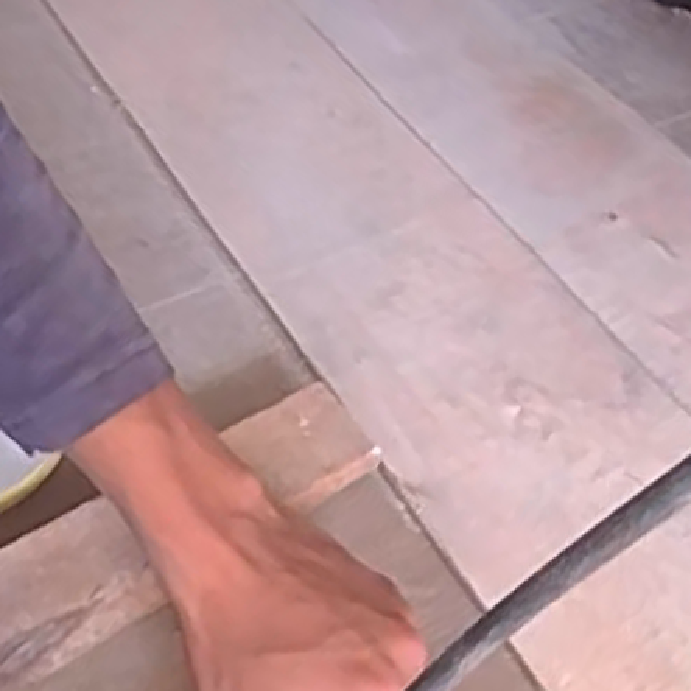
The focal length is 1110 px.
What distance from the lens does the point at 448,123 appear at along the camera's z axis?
0.718 m

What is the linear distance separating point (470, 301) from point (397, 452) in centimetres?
11.2

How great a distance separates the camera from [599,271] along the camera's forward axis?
62.9 cm

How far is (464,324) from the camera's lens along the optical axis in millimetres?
596

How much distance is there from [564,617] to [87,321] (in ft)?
0.815

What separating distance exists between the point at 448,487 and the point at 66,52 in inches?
17.31

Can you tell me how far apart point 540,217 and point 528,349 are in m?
0.110

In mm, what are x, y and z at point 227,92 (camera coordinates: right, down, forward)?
(-78, -171, 738)

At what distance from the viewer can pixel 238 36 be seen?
79.0 cm

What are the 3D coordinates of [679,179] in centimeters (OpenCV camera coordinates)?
(21.1, -10.5, 68.8)

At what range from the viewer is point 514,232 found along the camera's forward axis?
25.66 inches

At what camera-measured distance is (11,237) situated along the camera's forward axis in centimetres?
38.1

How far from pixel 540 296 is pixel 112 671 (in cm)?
29.8

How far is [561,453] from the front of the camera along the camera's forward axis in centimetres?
54.0

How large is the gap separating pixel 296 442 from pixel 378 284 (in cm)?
13.8

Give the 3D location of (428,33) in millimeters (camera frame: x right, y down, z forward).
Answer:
(61, -228, 793)

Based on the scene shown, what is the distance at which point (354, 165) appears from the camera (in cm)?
68.7

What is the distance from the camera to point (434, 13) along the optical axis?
812 mm
